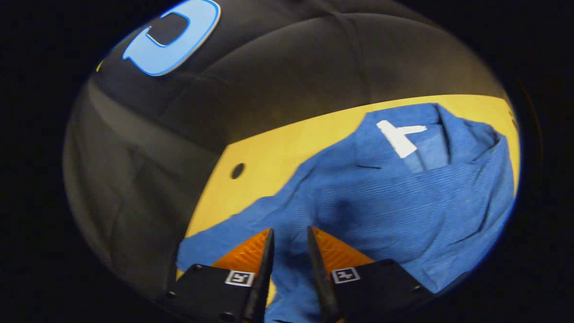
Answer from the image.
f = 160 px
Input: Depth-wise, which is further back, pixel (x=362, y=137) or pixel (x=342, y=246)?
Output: pixel (x=362, y=137)
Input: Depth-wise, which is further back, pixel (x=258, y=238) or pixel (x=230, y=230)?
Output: pixel (x=230, y=230)
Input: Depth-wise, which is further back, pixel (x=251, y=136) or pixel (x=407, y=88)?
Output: pixel (x=251, y=136)
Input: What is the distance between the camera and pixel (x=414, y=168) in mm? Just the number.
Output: 163
